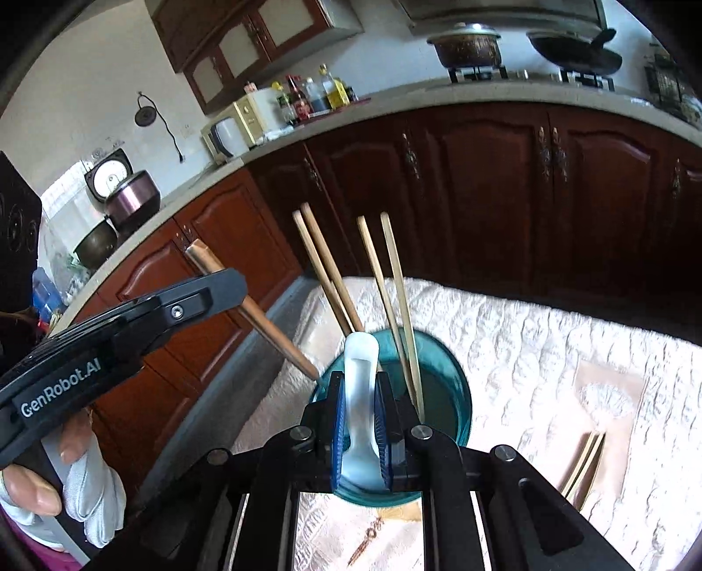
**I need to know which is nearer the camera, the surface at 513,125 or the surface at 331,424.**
surface at 331,424

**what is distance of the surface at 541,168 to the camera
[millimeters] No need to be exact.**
508

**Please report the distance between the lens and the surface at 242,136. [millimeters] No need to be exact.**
1056

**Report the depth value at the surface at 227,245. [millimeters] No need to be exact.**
1064

